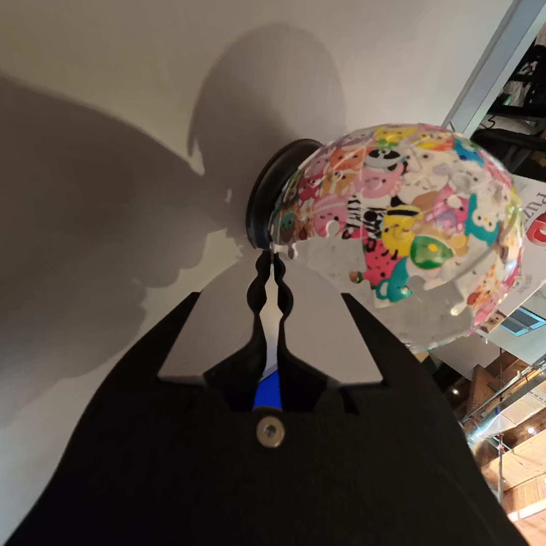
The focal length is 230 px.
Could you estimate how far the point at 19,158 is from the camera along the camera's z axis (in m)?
0.07

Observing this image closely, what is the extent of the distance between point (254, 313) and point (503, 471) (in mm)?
6305

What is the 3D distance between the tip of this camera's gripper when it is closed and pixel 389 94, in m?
0.17

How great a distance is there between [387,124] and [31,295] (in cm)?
17.4

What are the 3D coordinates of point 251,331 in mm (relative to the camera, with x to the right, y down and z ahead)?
(-7, 20, 77)

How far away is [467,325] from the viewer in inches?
3.71

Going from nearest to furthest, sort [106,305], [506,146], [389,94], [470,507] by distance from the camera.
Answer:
[470,507]
[106,305]
[389,94]
[506,146]

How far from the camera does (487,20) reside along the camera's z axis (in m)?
0.22

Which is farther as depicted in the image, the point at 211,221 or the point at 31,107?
the point at 211,221

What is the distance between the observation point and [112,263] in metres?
0.11

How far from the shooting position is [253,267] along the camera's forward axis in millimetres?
109

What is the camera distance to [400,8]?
14.5 cm

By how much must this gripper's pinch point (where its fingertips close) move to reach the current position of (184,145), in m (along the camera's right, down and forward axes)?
(-0.040, -0.048, -0.037)

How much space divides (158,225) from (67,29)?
69 mm

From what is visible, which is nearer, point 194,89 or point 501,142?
point 194,89

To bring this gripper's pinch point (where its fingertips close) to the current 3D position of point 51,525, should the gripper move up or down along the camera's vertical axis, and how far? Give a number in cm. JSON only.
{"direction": "down", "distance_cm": 5.4}

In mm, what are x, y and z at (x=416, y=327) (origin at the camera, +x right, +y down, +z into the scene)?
(61, 23, 97)

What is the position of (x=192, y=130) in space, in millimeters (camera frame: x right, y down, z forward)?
(-37, -65, 104)

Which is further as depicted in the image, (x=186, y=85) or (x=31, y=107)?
(x=186, y=85)

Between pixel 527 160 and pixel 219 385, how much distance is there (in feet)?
6.00

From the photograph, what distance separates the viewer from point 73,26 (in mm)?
68

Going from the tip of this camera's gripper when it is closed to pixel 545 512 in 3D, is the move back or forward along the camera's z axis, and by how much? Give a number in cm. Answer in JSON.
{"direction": "forward", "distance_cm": 276.7}

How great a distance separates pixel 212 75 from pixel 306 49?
0.06 metres

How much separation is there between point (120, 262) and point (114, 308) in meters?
0.03

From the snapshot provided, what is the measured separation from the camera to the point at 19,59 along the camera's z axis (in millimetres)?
65

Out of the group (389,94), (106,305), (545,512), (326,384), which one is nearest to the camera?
(326,384)

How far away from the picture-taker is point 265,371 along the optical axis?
368mm
